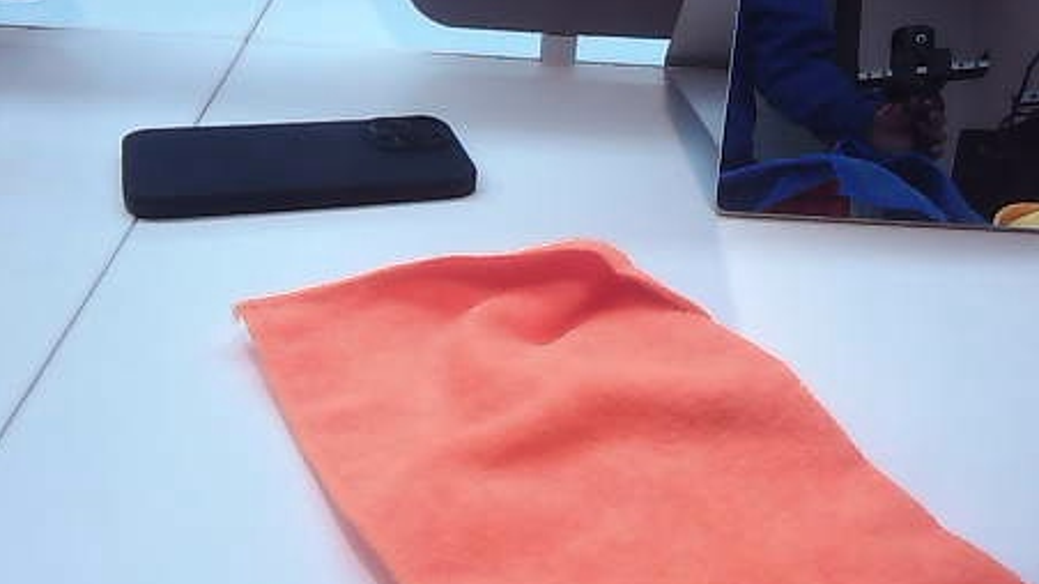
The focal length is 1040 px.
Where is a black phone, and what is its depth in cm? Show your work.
Pixel: (309, 164)
Opposite edges: (122, 175), (466, 156)
Size in pixels = √((466 - 122)² + (175 - 156)²) = 345 px
Real size ≈ 16.1 cm
Distance from the camera = focal length × real size / size in pixels = 1040 × 16.1 / 345 = 48.5 cm
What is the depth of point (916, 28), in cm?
48.2
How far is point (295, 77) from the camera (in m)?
0.62
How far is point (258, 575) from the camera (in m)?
0.29
